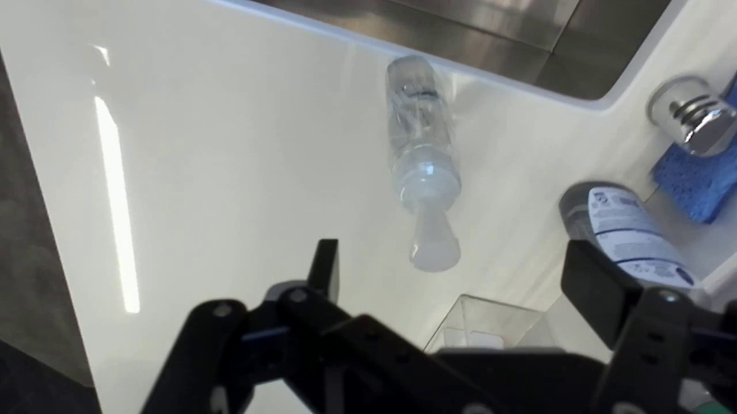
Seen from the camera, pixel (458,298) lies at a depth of 52.0 centimetres.
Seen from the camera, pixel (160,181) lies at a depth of 43.3 centimetres.
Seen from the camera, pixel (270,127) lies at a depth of 38.7 centimetres.
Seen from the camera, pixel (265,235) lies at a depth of 47.6 centimetres.
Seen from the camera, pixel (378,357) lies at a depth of 8.5 centimetres.
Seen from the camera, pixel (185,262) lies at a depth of 51.1 centimetres.
